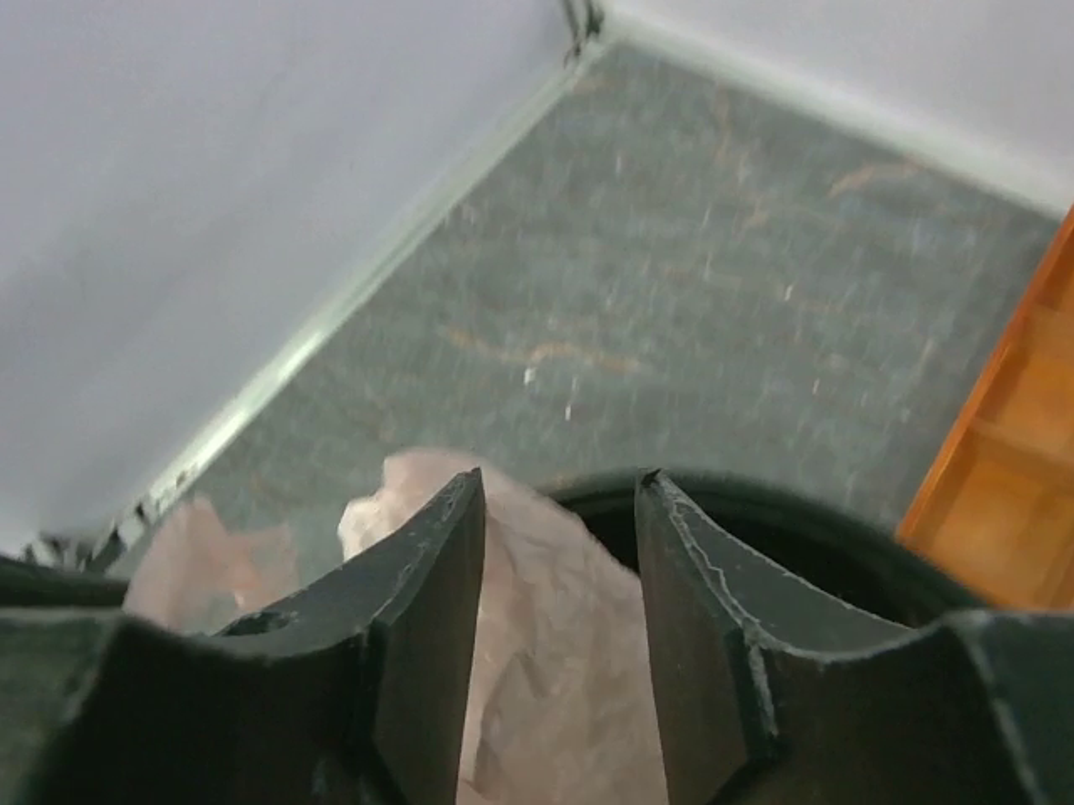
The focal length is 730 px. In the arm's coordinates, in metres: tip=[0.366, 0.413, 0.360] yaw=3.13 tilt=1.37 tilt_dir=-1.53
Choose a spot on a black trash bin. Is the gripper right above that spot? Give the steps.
Black trash bin: at (839, 552)
Spot straight below the gripper: (712, 680)
Error right in the image ~ 0.061 m
Error up in the image ~ 0.005 m
Image right, in the arm's axes = (cos(yaw), sin(yaw)) = (cos(3.13), sin(3.13)) = (-1.000, 0.012)
Image up, in the arm's axes = (-sin(yaw), cos(yaw)) = (-0.012, -1.000)
Move = error right * image right + error up * image up = 0.061 * (-1.000, 0.012) + 0.005 * (-0.012, -1.000) = (-0.061, -0.004) m
Target = tip + move = (0.366, 0.413) + (-0.061, -0.004) = (0.305, 0.409) m
Length of the move = sqrt((-0.061)**2 + (-0.004)**2) = 0.061 m
Lined up (within 0.02 m)? 0.061 >= 0.02, so no
